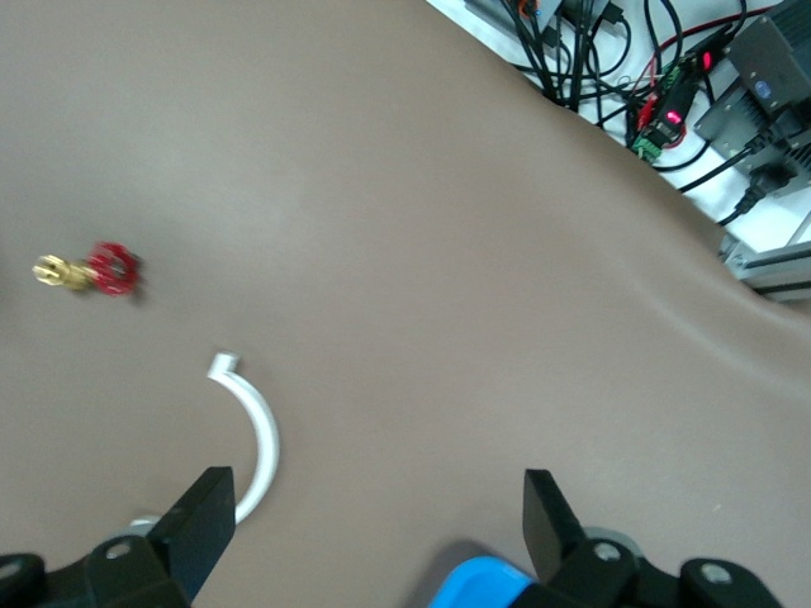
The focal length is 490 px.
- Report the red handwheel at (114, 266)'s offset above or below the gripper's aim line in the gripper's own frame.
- Go 7.6 centimeters up.
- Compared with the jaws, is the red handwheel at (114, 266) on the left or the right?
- From what I can see, left.
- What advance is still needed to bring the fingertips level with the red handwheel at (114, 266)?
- About 30.1 centimeters, forward only.
